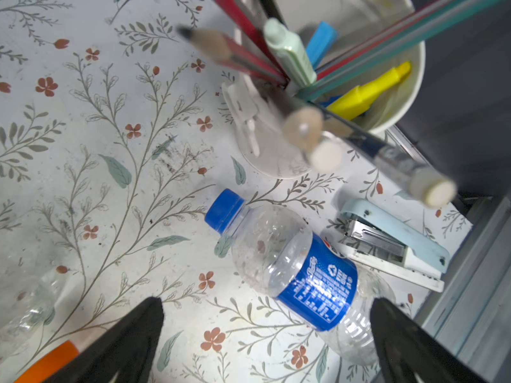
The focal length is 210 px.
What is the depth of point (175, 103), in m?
0.203
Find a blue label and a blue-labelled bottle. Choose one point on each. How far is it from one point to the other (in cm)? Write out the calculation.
Blue label: pixel (320, 293), depth ≈ 14.0 cm
Blue-labelled bottle: pixel (286, 262), depth ≈ 14.4 cm
Difference in the image plane ≈ 2.8 cm
Depth difference = 14.4 − 14.0 = 0.4 cm
Total distance = √(difference in the image plane² + depth difference²) = √(2.8² + 0.4²) = 2.8 cm
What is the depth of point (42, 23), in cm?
19.4
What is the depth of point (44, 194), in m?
0.179
